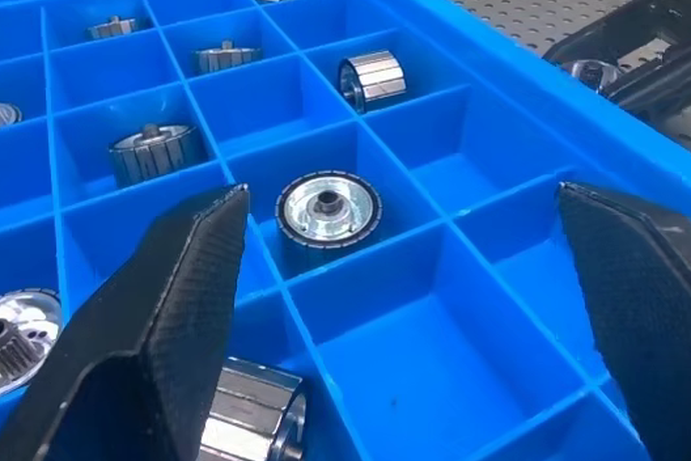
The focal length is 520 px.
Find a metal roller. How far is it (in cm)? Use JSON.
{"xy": [165, 149], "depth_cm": 20.0}
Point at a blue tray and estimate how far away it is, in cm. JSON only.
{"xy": [441, 341], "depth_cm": 16.3}
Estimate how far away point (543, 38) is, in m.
0.349
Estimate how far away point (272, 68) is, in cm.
23.1
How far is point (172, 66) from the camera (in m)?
0.236
